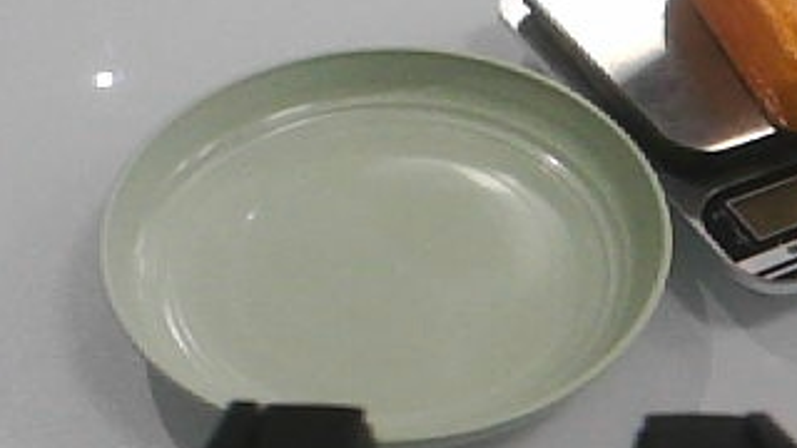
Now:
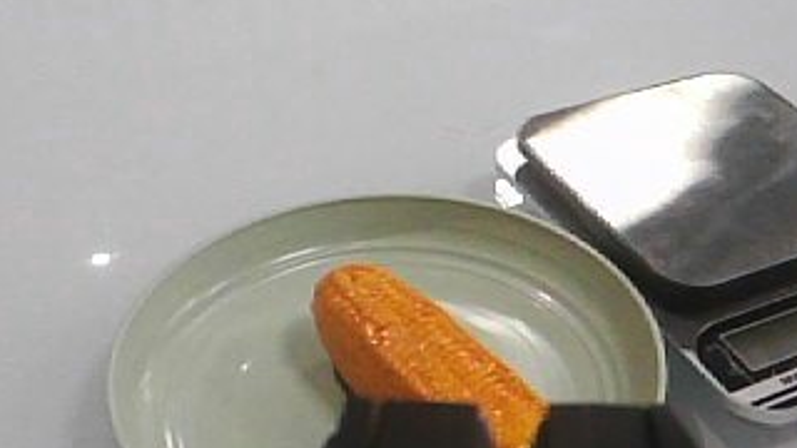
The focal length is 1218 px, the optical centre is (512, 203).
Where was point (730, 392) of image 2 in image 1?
[736, 261]
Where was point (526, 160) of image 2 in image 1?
[530, 11]
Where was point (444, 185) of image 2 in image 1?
[445, 36]
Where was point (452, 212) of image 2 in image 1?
[453, 68]
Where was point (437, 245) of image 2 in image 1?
[437, 101]
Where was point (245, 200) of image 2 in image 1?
[238, 48]
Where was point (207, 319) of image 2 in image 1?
[202, 180]
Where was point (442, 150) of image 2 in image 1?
out of view
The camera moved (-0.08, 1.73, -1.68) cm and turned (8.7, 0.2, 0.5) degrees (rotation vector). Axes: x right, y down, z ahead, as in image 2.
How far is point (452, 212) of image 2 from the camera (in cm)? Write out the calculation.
In image 1: (453, 68)
Lens distortion: small
Corrected for the turn = (453, 68) rotated by (-8.7, -0.2, -0.5) degrees = (449, 254)
Disparity in y = 254 - 212 = 42 px
Pixels from centre = 254 - 203 = 51 px
Depth = (focal length · move down - pixels from centre · move ahead) / disparity = (1218 · 1.73 - 51 · (-1.68)) / 42 = (2107.14 - (-85.68)) / 42 = 2192.82 / 42 = 52.2 cm
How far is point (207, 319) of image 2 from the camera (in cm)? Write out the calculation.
In image 1: (202, 180)
Lens distortion: small
Corrected for the turn = (202, 180) rotated by (-8.7, -0.2, -0.5) degrees = (195, 369)
Disparity in y = 369 - 319 = 50 px
Pixels from centre = 369 - 203 = 166 px
Depth = (focal length · move down - pixels from centre · move ahead) / disparity = (1218 · 1.73 - 166 · (-1.68)) / 50 = (2107.14 - (-278.88)) / 50 = 2386.02 / 50 = 47.7 cm
